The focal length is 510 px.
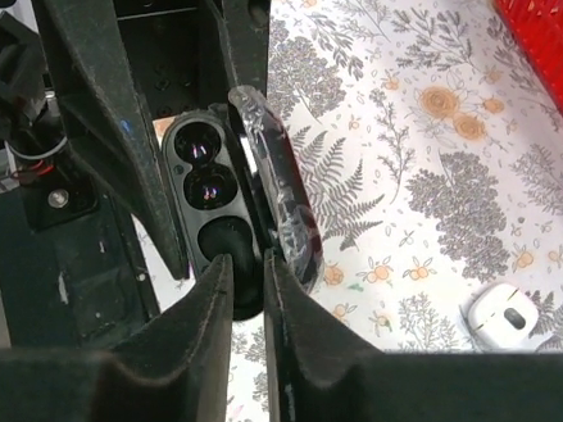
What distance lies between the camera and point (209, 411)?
0.083 meters

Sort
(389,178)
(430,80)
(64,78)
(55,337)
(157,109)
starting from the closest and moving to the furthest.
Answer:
1. (64,78)
2. (157,109)
3. (55,337)
4. (389,178)
5. (430,80)

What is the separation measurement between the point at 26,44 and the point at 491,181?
1.422ft

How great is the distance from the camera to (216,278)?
12.0 cm

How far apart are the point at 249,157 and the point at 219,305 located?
0.183 feet

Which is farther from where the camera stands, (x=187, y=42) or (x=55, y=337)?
(x=55, y=337)

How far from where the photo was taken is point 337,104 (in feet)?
1.736

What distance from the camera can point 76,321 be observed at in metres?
0.439

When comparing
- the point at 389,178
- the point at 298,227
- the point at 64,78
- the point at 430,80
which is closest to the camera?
the point at 298,227

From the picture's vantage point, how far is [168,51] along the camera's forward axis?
0.186m

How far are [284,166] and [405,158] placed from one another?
1.249 feet

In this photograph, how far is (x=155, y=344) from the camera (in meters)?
0.081

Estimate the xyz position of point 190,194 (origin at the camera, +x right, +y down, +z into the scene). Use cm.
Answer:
(-2.9, -0.5, 15.7)

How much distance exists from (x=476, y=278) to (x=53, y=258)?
38.7 centimetres

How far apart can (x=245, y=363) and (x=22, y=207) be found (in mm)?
265

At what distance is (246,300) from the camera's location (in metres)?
0.150

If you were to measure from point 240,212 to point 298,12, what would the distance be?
486 millimetres

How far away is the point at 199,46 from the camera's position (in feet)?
0.610

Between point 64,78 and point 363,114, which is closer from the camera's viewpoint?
point 64,78

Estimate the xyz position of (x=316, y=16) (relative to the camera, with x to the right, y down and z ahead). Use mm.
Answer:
(39, -225, 577)

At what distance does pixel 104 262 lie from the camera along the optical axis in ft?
1.516

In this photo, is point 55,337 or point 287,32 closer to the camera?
point 55,337

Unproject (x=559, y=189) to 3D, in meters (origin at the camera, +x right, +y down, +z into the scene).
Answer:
(0.265, -0.021, 0.492)
